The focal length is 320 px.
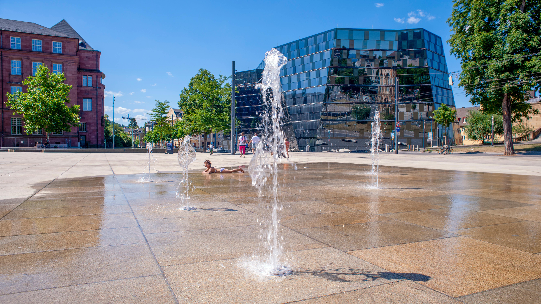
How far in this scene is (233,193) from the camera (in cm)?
657

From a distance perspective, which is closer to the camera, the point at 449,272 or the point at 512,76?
the point at 449,272

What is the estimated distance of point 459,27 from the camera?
28734mm

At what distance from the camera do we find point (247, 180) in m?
8.98

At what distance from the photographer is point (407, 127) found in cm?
5125

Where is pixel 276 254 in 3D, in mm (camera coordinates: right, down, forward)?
(52, 893, 2826)

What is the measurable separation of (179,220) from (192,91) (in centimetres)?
4214

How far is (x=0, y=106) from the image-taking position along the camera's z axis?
146ft

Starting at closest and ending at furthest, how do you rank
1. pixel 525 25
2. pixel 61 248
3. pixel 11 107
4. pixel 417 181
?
1. pixel 61 248
2. pixel 417 181
3. pixel 525 25
4. pixel 11 107

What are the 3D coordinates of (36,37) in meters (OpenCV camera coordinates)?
(-33.13, -16.18, 45.94)

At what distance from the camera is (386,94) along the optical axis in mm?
50062

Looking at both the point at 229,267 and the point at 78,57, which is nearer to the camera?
the point at 229,267

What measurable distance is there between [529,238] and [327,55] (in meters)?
49.9

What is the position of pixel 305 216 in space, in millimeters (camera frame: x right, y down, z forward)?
(480, 890, 4461)

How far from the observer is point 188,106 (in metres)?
43.4

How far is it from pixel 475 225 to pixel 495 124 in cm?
5941

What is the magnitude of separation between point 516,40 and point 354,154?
16.4 meters

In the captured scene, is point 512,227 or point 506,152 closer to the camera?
point 512,227

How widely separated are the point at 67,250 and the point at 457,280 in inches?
128

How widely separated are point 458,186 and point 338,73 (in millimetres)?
44530

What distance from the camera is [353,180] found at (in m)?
8.81

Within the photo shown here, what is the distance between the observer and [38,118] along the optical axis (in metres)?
38.7

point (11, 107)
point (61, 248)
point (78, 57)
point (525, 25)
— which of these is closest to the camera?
point (61, 248)
